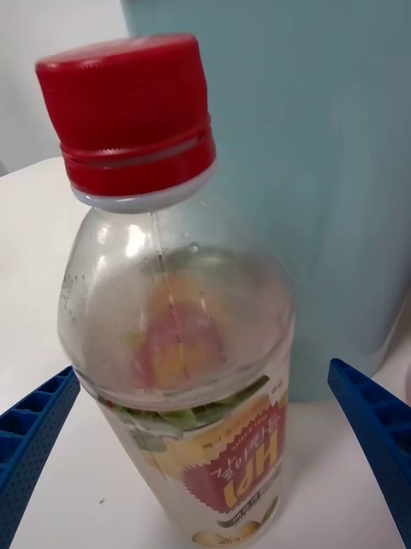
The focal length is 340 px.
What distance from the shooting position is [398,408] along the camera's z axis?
0.106 metres

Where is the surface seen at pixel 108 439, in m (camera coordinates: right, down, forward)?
(-0.061, 0.107, 0.220)

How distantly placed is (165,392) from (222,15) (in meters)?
0.104

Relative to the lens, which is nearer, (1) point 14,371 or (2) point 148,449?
(2) point 148,449

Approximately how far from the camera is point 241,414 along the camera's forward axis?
0.296 ft

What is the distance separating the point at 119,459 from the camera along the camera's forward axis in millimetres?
209

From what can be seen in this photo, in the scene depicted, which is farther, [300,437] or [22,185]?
[22,185]

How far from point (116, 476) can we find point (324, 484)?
121mm

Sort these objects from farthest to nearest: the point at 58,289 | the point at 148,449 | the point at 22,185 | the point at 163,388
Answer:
1. the point at 22,185
2. the point at 58,289
3. the point at 148,449
4. the point at 163,388

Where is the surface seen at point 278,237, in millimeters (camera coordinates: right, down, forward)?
(32, -16, 140)

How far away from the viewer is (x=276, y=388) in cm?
9.7

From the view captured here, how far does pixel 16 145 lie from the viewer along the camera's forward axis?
35.84 inches

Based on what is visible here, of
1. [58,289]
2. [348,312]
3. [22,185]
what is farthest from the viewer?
[22,185]

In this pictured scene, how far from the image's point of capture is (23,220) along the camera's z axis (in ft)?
1.585

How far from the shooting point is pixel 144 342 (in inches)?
3.02

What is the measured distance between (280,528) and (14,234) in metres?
0.450

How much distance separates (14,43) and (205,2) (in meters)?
0.693

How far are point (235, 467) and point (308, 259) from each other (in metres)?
0.085

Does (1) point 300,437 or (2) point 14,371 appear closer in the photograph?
(1) point 300,437

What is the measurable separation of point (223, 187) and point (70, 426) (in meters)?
0.195

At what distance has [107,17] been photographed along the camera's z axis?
39.2 cm

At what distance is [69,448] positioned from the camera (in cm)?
21.8

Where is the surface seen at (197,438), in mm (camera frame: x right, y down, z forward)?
(-1, 43, 88)
